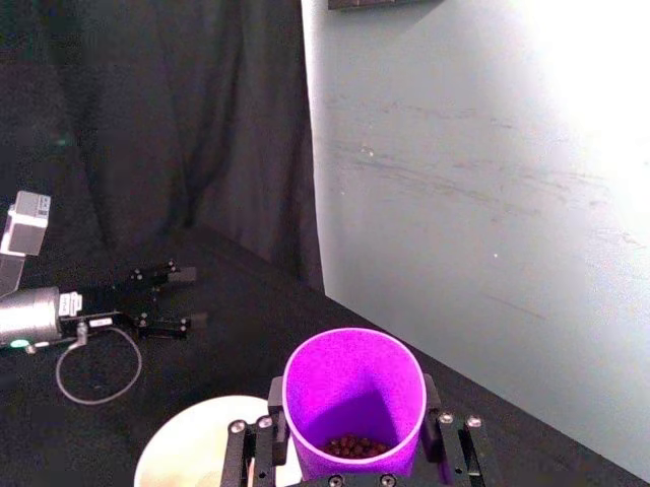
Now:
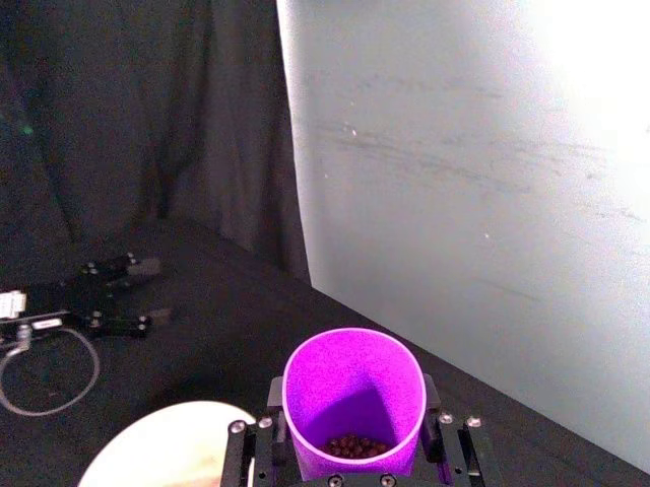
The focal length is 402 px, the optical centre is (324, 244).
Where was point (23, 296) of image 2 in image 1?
[80, 297]
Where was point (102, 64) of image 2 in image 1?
[143, 85]
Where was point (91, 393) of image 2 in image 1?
[135, 386]
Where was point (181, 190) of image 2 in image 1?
[206, 201]
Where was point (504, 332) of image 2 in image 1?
[509, 346]
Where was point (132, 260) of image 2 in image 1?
[172, 267]
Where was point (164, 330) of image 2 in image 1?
[201, 331]
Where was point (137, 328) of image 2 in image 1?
[179, 329]
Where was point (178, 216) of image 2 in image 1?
[202, 226]
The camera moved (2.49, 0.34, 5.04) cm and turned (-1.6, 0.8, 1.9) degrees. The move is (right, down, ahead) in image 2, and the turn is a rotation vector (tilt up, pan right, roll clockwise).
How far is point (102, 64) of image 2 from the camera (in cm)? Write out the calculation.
Match in image 1: (143, 85)
Lens distortion: small
With the camera's turn undone = (143, 85) rotated by (1.6, -0.8, -1.9) degrees = (129, 77)
Shift in x = 129 - 102 = 27 px
Pixels from centre = 129 - 324 = -195 px
Depth = (focal length × move right - pixels from centre × move ahead) / shift = (402 × 2.49 - (-195) × 5.04) / 27 = (1000.98 - (-982.8)) / 27 = 1983.78 / 27 = 73.5 cm
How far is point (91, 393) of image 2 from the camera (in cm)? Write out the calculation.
Match in image 1: (135, 386)
Lens distortion: small
With the camera's turn undone = (135, 386) rotated by (1.6, -0.8, -1.9) degrees = (135, 381)
Shift in x = 135 - 91 = 44 px
Pixels from centre = 135 - 324 = -189 px
Depth = (focal length × move right - pixels from centre × move ahead) / shift = (402 × 2.49 - (-189) × 5.04) / 44 = (1000.98 - (-952.56)) / 44 = 1953.54 / 44 = 44.4 cm
